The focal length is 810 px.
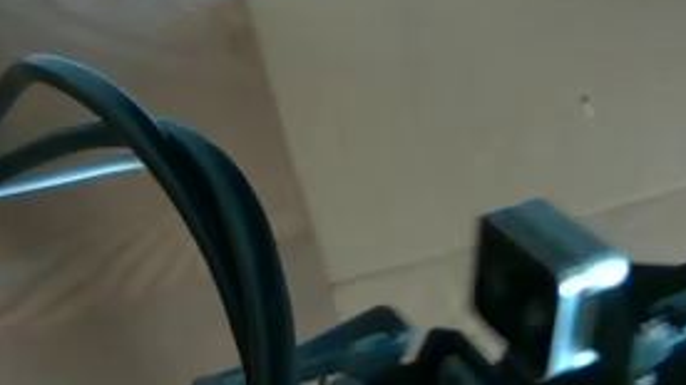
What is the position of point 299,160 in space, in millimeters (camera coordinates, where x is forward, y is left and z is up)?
(1038, 58, 42)

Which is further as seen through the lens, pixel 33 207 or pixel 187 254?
pixel 187 254

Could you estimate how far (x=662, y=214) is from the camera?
2.878ft

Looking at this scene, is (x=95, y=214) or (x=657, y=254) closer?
(x=95, y=214)

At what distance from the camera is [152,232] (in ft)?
2.435

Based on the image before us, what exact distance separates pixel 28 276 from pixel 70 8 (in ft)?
0.868

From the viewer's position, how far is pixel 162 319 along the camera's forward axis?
2.363ft

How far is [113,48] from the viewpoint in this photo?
30.01 inches

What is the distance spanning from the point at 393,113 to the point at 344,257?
0.192 meters

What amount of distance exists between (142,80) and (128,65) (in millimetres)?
22

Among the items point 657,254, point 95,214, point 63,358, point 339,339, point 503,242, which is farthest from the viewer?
point 657,254

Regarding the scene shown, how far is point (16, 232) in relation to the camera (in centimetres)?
59.1

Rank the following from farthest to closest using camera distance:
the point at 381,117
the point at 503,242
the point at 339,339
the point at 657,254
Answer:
1. the point at 381,117
2. the point at 657,254
3. the point at 339,339
4. the point at 503,242

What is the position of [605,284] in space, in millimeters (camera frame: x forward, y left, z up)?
(236, -73, -26)

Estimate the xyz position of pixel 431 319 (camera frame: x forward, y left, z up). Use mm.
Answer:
(990, -102, -150)

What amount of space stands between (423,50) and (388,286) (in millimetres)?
289

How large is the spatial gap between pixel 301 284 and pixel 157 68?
311mm

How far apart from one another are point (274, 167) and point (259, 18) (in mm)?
206

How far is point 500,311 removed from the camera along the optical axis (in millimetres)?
262

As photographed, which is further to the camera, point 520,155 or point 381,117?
point 381,117

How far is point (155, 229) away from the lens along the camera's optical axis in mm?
747

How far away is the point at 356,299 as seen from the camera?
3.364 feet

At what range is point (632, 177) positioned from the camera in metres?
0.885
